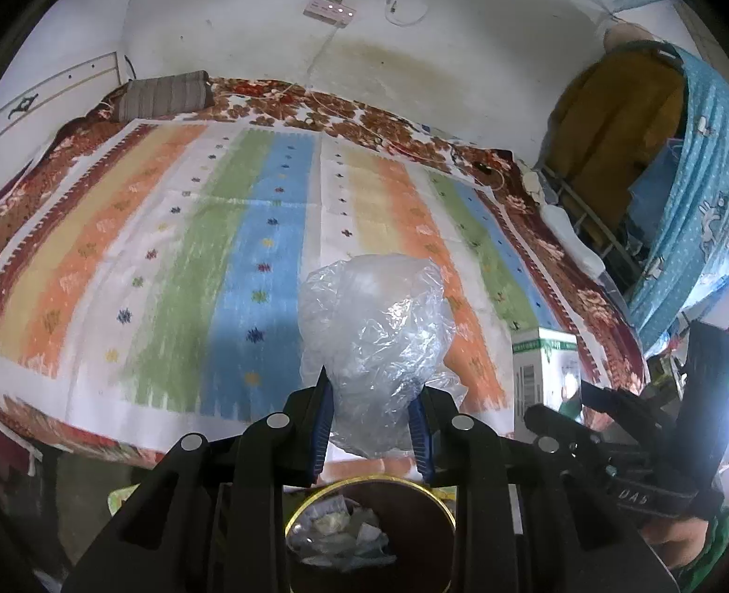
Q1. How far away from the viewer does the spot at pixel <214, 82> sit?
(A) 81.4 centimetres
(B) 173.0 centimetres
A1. A

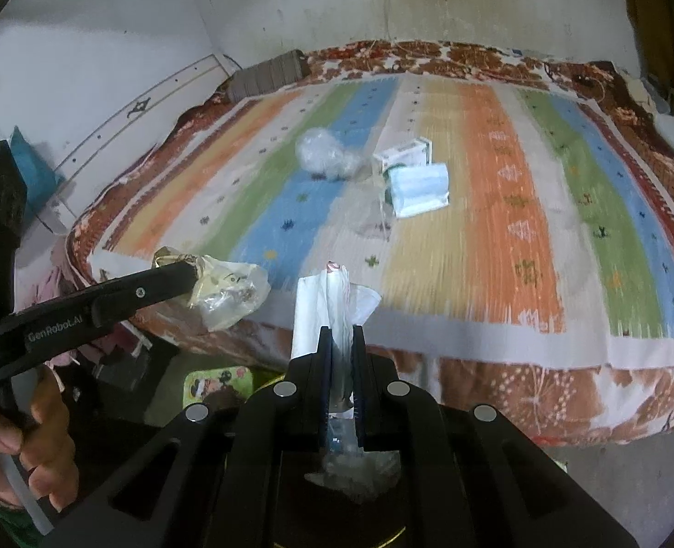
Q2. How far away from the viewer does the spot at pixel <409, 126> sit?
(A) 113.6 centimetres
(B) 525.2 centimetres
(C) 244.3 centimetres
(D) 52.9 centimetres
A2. D

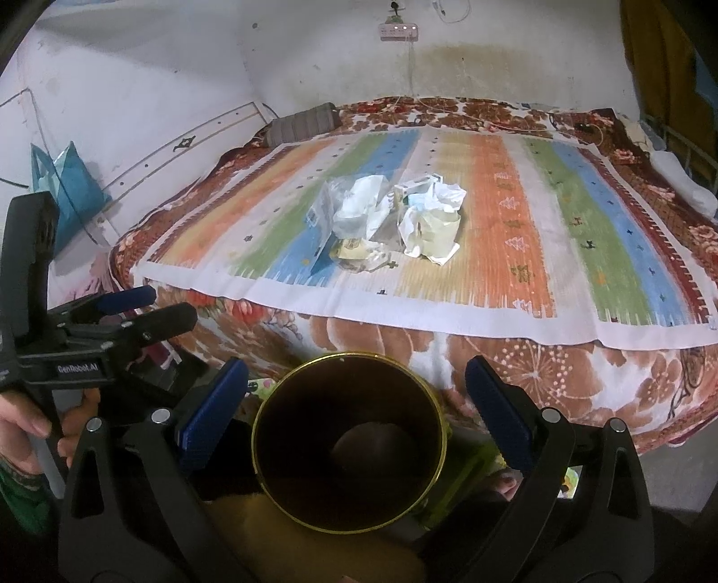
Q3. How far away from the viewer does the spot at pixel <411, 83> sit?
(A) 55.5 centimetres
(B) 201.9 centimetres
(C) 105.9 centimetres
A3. C

